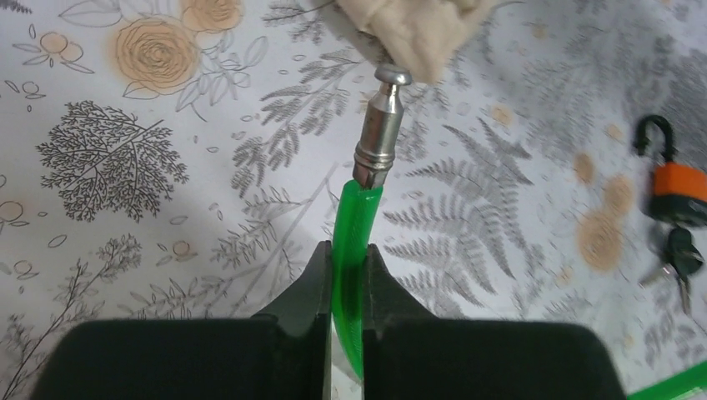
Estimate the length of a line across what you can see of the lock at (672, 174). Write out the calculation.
Physical size ≈ 9.0 cm
Endpoints: (660, 116), (684, 226)
Size in the image = √((684 - 660)² + (226 - 116)²) = 113 px
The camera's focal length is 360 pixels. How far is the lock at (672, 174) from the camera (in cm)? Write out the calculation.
Depth = focal length × physical size / size in the image = 360 × 9.0 / 113 = 28.7 cm
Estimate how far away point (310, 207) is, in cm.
20.1
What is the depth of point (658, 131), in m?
0.29
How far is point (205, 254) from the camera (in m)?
0.18
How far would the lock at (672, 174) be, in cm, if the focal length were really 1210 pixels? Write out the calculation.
Depth = focal length × physical size / size in the image = 1210 × 9.0 / 113 = 96.4 cm
